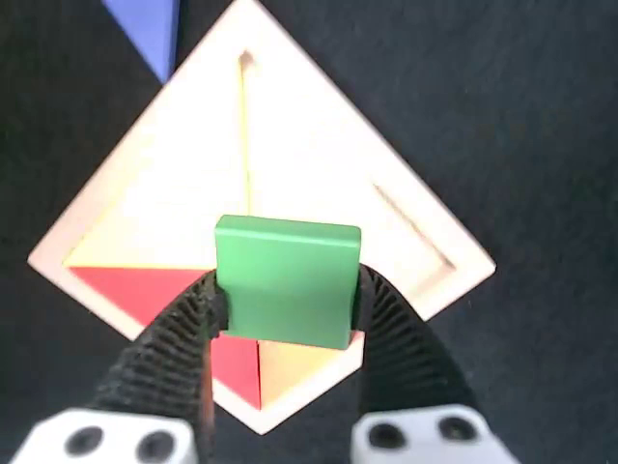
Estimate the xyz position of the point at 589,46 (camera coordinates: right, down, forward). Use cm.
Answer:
(9.1, -5.6, 13.9)

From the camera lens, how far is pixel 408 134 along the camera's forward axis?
152 mm

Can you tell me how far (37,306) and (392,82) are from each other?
0.543ft

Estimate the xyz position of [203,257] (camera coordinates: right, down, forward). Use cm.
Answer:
(-3.8, 1.2, 16.6)

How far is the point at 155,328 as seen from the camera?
102mm

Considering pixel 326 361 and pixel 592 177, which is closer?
pixel 592 177

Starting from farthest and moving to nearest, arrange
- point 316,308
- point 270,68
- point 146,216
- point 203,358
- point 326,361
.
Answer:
point 326,361 → point 146,216 → point 270,68 → point 316,308 → point 203,358

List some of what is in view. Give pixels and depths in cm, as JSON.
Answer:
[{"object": "tray", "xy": [319, 145], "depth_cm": 15.1}, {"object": "square", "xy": [288, 280], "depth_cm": 11.7}]

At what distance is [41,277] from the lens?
17.6 centimetres

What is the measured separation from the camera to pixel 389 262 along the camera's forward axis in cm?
17.0

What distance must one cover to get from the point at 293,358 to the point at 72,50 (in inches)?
5.46

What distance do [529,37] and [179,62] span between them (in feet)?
0.366

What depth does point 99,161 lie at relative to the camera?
0.517ft

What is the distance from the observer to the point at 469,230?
16.6cm

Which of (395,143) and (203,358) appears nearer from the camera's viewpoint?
(203,358)

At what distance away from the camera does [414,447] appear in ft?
0.240

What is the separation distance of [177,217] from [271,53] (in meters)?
0.066

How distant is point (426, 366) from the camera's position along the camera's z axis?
93mm
